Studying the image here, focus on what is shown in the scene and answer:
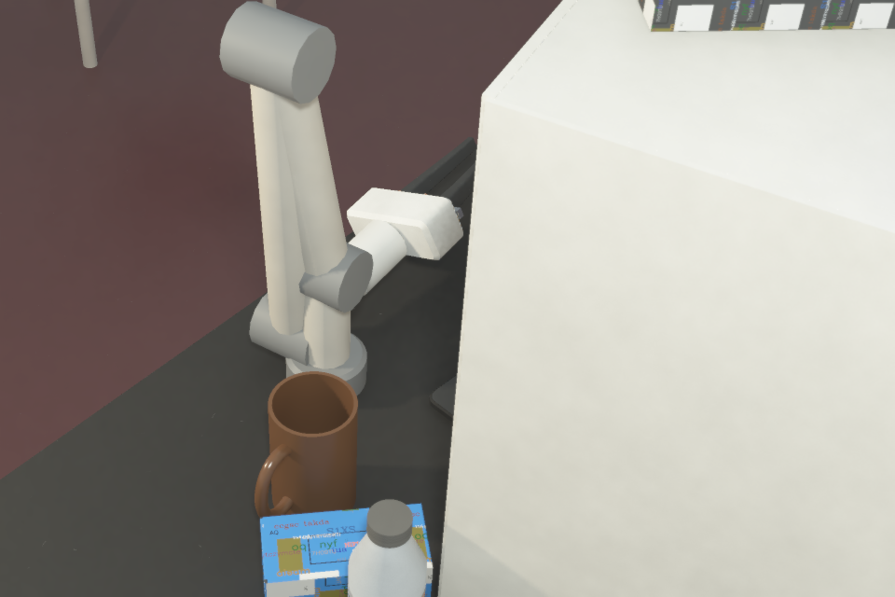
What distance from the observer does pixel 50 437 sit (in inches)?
81.20

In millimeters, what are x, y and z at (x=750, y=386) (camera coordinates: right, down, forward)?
(157, 46, 717)

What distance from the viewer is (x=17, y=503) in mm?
1099

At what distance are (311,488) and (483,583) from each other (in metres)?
0.191

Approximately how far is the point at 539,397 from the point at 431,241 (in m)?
0.457

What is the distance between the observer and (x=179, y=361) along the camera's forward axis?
48.21 inches

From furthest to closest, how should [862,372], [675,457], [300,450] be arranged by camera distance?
[300,450], [675,457], [862,372]

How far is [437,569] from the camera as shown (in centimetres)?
107.5

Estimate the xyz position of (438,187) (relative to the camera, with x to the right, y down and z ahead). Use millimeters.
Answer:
(-9, -115, 1429)

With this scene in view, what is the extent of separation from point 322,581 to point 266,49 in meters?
0.372

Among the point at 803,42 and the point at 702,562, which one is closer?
the point at 803,42

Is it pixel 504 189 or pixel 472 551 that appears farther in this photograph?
pixel 472 551

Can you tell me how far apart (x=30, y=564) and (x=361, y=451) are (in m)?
0.278

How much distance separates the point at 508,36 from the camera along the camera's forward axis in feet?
9.718

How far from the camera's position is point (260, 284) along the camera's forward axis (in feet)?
7.675

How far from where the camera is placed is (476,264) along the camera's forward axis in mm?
753

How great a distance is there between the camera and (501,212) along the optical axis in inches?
28.41

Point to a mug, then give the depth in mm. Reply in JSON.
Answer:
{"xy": [309, 458], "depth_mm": 1039}
